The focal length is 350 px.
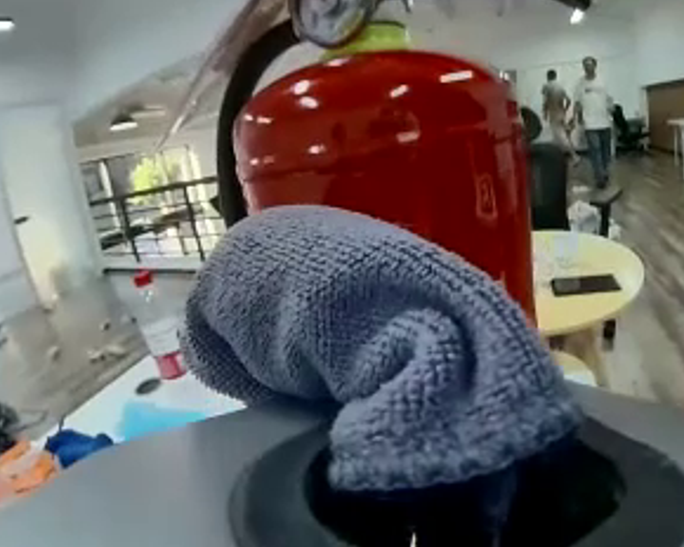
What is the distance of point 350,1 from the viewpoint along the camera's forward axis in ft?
0.361

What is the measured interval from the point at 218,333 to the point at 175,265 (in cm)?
455.3

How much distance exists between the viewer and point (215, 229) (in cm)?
426.3

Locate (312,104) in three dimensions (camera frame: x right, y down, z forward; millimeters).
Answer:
(-11, -52, 107)

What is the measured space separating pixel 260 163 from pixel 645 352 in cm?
186.8

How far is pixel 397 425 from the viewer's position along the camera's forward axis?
76mm

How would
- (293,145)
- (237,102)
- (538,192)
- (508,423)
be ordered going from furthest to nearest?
1. (538,192)
2. (237,102)
3. (293,145)
4. (508,423)

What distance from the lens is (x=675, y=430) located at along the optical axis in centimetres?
5.3

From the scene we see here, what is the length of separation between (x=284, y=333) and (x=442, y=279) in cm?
4.3

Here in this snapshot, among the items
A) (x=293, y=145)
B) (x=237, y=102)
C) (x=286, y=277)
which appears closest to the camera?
(x=286, y=277)

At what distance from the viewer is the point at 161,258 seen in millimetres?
4574

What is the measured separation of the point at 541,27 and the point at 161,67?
4.955 m

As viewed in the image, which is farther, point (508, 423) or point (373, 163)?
point (373, 163)

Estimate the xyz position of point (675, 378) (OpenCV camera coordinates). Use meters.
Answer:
(1.338, 0.536, 1.091)

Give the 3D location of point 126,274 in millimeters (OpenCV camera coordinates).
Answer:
(-2722, 97, 4520)

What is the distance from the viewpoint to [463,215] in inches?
4.42

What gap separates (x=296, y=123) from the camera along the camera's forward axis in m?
0.111

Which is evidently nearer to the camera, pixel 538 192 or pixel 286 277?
pixel 286 277

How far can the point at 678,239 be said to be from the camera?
197.7 centimetres

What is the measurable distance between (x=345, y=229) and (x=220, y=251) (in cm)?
4.0

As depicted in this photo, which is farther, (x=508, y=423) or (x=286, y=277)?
(x=286, y=277)

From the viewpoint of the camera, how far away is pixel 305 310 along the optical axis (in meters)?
0.088

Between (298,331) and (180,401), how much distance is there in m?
0.678
